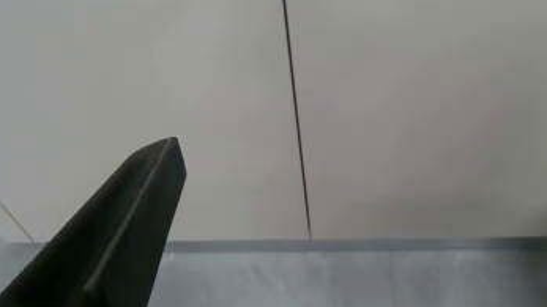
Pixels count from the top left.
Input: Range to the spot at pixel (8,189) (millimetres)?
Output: 734 mm
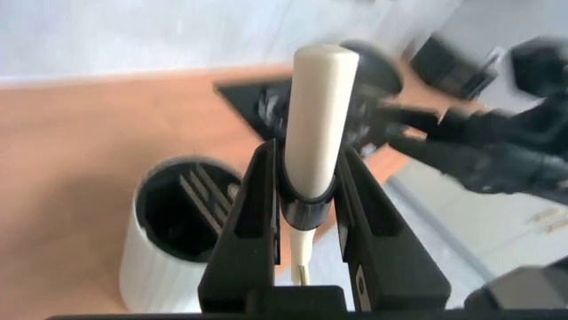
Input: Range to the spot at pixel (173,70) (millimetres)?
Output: 760 mm
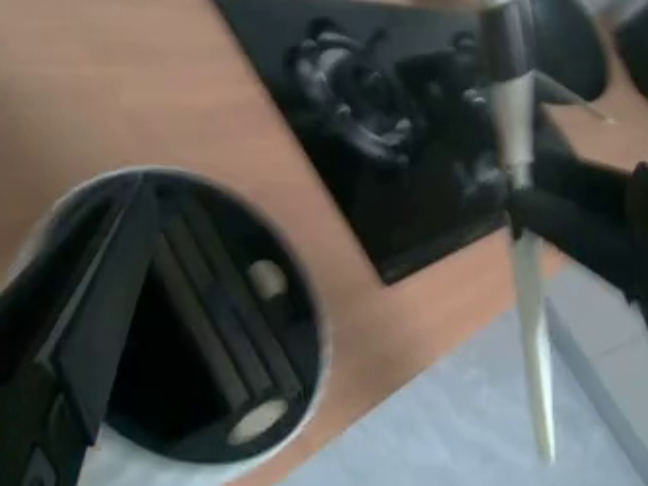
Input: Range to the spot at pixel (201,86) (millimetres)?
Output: 632 mm
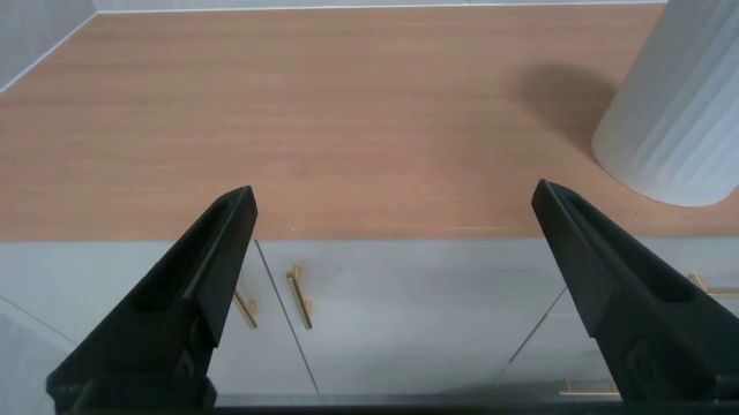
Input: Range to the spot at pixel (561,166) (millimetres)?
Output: 474 mm
